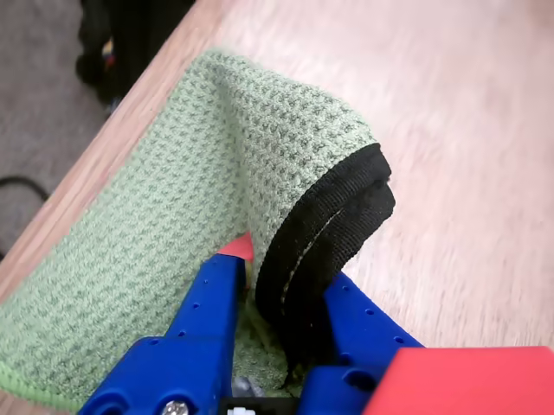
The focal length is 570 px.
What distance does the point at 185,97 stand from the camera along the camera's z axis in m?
0.18

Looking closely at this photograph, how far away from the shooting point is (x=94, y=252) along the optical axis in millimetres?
162

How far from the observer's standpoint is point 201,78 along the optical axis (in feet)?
0.60

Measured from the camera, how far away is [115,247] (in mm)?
164

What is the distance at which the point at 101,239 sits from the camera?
0.17 metres

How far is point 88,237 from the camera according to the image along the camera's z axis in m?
0.16

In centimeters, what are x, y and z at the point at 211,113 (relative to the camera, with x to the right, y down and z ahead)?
(-2.7, -2.9, 18.0)

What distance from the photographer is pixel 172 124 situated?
0.593ft

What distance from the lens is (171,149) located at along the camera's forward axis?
178 millimetres

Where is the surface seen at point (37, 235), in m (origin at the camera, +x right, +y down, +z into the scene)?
(-0.079, 0.009, 0.168)
